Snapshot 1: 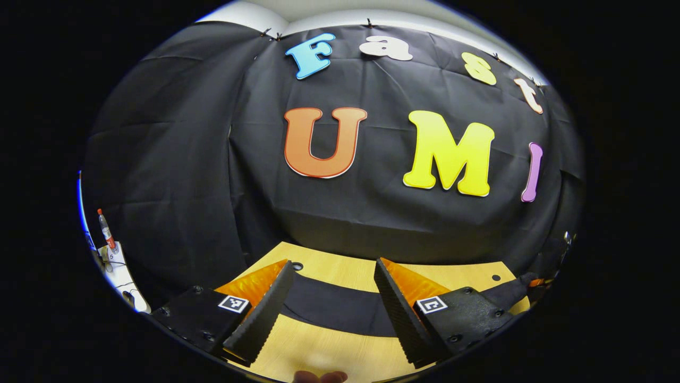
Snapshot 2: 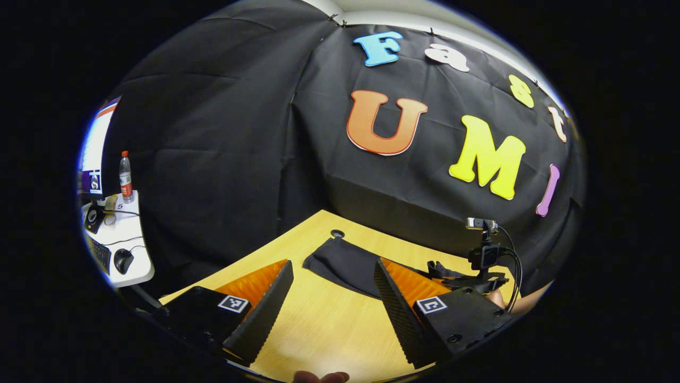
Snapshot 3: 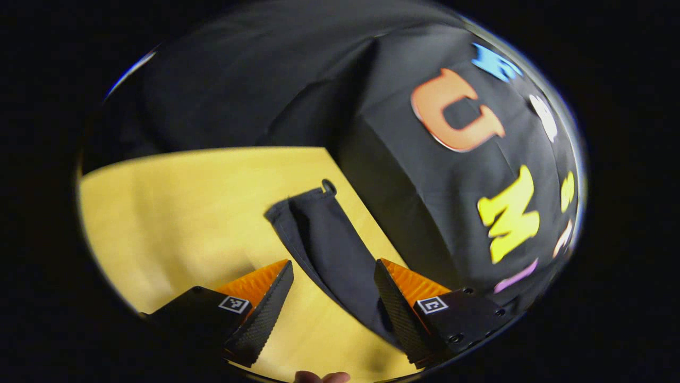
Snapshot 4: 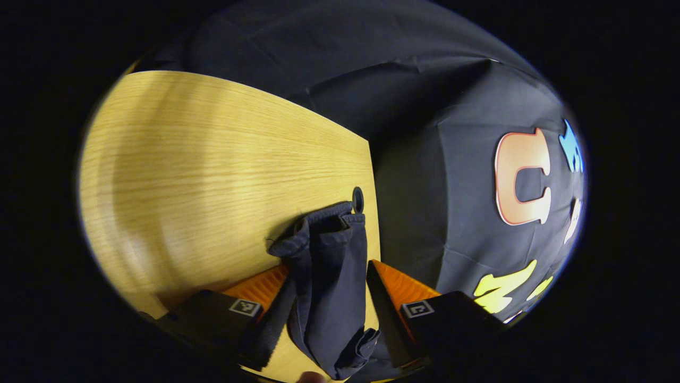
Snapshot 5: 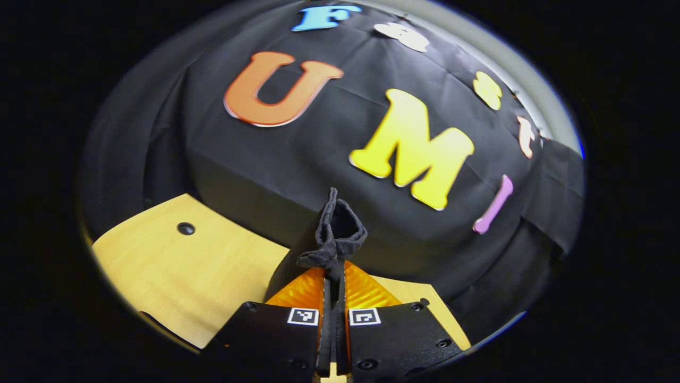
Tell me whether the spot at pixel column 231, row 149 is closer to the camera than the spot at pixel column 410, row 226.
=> Yes
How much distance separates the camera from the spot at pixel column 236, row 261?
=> 35.4 centimetres
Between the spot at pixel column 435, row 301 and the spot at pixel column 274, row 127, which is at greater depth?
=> The spot at pixel column 435, row 301
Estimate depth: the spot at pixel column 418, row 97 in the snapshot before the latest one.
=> 34.7 centimetres
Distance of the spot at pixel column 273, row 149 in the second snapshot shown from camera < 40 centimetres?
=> No
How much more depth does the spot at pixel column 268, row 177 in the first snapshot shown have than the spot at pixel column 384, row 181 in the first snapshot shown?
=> 9.4 centimetres
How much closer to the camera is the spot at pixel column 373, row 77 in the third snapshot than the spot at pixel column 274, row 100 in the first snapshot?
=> 16.5 centimetres
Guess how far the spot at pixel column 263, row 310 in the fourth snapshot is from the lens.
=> 5.7 centimetres
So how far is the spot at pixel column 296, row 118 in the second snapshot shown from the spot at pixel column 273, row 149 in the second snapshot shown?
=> 19.8 centimetres
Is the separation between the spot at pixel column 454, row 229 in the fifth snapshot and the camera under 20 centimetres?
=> No
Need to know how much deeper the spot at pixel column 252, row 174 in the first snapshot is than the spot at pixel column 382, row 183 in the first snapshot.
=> 9.6 centimetres
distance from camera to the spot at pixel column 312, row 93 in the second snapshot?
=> 65.4 centimetres
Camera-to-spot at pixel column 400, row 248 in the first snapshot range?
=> 60.2 centimetres
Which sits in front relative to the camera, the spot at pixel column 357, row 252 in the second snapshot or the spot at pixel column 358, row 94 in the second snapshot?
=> The spot at pixel column 357, row 252 in the second snapshot
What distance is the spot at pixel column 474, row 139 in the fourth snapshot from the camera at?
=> 30.6 centimetres
